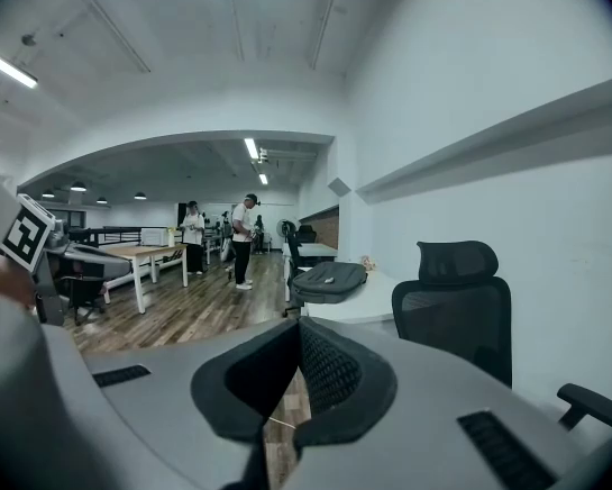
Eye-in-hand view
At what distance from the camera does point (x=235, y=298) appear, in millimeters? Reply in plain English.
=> In camera coordinates, point (x=235, y=298) has a depth of 2307 mm.
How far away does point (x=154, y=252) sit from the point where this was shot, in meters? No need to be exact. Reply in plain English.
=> Looking through the camera, point (x=154, y=252) is about 1.65 m away.
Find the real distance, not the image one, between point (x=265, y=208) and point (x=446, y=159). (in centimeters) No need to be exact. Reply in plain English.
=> The actual distance between point (x=265, y=208) and point (x=446, y=159) is close to 495 cm.
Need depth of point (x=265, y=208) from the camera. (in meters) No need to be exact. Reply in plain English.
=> Point (x=265, y=208) is at a depth of 5.15 m.
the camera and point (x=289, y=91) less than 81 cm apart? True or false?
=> False
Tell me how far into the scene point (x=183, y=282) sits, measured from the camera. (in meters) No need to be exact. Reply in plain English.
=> Point (x=183, y=282) lies at roughly 2.51 m from the camera.
